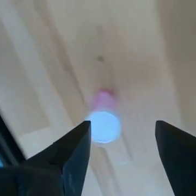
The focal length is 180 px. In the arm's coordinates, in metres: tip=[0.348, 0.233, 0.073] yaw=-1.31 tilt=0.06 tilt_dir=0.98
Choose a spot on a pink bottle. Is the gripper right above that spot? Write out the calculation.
Pink bottle: pixel (104, 122)
Where the gripper would land: (123, 91)
Gap right in the image: about -0.015 m
Gap up in the image: about -0.007 m
Image right, in the arm's axes = (cos(yaw), sin(yaw)) = (cos(-1.31), sin(-1.31)) = (0.258, -0.966)
Image up, in the arm's axes = (-sin(yaw), cos(yaw)) = (0.966, 0.258)
Move = gap right * image right + gap up * image up = -0.015 * (0.258, -0.966) + (-0.007) * (0.966, 0.258) = (-0.011, 0.013) m
Goal = tip + move = (0.348, 0.233) + (-0.011, 0.013) = (0.337, 0.246) m
Distance to move = sqrt((-0.011)^2 + 0.013^2) = 0.017 m
Lined up (within 0.02 m)? 0.017 < 0.02, so yes
